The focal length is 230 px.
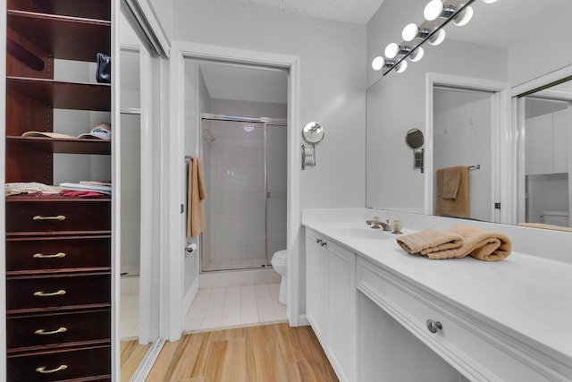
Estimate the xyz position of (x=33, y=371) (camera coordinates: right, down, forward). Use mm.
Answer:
(-865, 618, 796)

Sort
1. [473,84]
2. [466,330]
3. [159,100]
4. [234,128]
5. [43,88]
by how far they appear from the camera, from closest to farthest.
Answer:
[466,330] < [43,88] < [473,84] < [159,100] < [234,128]

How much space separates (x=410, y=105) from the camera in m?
1.53

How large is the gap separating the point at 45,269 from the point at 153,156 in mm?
884

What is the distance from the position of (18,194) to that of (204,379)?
1230mm

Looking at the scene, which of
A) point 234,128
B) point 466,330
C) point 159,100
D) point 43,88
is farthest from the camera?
point 234,128

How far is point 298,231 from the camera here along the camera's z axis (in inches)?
70.7

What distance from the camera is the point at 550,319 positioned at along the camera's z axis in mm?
434

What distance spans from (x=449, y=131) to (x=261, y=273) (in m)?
2.23

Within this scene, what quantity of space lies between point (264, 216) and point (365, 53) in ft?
7.16

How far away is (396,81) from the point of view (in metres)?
1.62

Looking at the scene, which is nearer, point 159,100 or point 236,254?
point 159,100

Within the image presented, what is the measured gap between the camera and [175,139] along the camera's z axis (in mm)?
1605

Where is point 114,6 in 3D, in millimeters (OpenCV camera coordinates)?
(-653, -703, 887)

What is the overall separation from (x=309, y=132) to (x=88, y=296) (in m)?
1.55

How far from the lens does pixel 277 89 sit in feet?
9.62

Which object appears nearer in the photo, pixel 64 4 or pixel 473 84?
pixel 64 4

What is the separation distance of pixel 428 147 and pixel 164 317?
203cm

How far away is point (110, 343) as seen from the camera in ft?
3.03

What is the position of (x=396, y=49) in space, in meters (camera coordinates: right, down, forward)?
(0.72, -0.92, 1.52)

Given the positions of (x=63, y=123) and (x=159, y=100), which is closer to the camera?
(x=63, y=123)

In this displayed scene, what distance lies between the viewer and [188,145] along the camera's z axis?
76.9 inches

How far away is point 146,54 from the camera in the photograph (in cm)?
143
